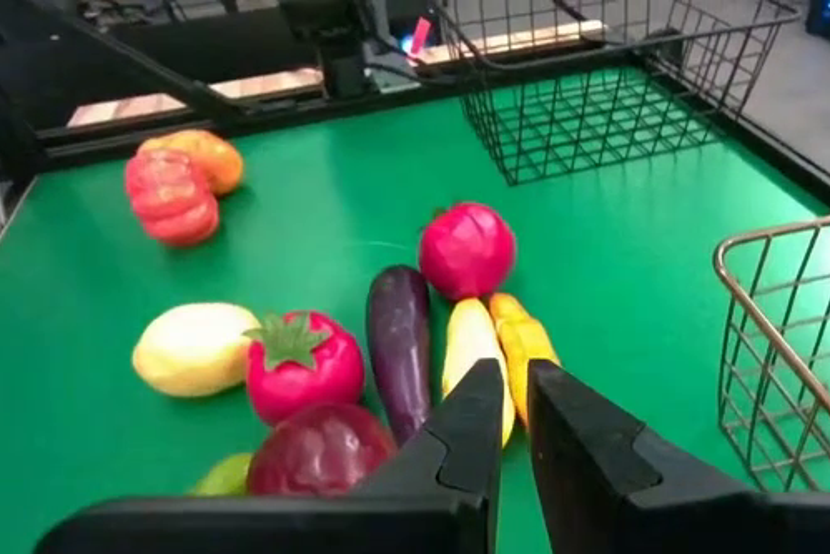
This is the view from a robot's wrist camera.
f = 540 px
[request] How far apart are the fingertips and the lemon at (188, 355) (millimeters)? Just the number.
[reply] 278
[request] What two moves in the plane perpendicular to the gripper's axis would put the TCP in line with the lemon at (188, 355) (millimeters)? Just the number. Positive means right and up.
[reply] -181, -89
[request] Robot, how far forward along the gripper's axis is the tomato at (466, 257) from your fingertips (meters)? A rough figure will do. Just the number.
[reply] 0.25
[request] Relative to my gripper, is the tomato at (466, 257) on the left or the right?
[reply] left
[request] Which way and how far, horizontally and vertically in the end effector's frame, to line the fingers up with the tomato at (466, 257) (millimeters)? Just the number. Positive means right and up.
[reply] -17, -46
